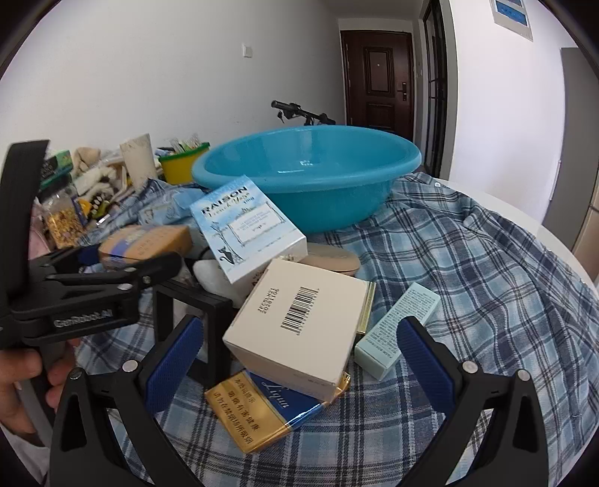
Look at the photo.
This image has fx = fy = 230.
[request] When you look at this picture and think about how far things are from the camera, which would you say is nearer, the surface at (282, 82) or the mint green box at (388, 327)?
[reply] Closer: the mint green box at (388, 327)
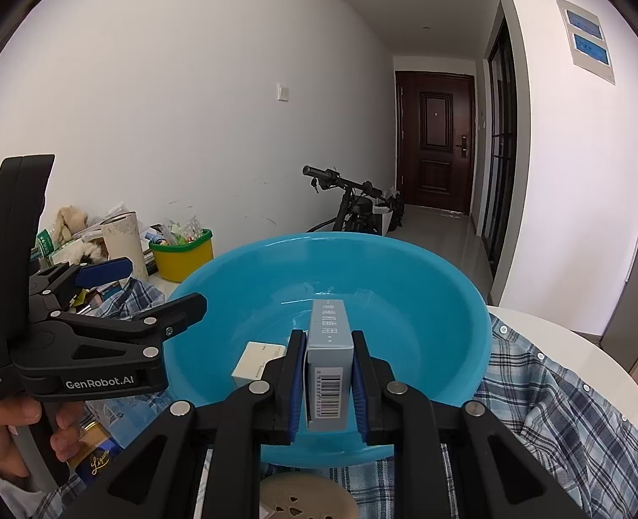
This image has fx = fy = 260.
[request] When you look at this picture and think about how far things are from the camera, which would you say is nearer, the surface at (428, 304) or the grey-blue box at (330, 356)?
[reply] Closer: the grey-blue box at (330, 356)
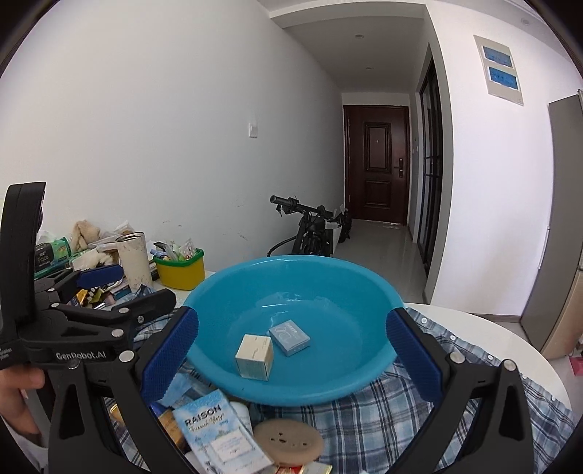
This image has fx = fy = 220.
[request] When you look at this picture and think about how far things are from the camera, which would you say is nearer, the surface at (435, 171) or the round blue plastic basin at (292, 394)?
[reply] Closer: the round blue plastic basin at (292, 394)
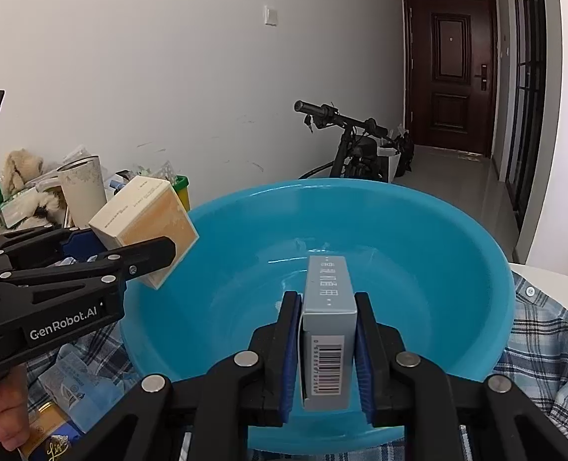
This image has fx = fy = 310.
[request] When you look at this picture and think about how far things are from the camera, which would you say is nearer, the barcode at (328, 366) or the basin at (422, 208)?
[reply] Closer: the barcode
